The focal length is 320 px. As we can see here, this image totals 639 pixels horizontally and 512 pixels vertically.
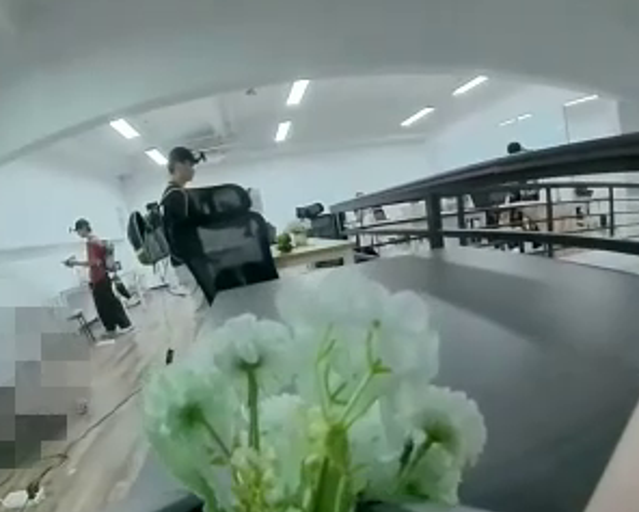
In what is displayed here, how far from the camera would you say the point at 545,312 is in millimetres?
417

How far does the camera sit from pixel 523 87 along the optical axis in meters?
5.17

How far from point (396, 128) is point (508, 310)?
5.75m

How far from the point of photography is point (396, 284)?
70.8cm

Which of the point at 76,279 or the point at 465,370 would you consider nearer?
the point at 465,370

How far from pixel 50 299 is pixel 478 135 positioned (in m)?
7.34

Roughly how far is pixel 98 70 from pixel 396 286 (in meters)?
3.08

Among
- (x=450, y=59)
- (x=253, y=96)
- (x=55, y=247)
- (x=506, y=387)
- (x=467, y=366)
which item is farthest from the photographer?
(x=253, y=96)

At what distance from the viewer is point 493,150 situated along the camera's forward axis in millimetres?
5512

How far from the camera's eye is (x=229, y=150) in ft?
17.09

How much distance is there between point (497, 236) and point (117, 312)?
14.375 feet

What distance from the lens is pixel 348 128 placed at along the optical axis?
17.928ft

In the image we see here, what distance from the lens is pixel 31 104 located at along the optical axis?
2212mm

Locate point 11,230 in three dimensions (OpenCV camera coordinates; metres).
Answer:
(-3.722, -0.533, 3.093)

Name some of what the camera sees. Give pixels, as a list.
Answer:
- flowers (316, 392)

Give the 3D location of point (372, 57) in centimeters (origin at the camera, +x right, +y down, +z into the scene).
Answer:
(49.8, -183.0, 290.9)

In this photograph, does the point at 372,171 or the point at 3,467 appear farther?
the point at 372,171

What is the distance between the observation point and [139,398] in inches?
77.12
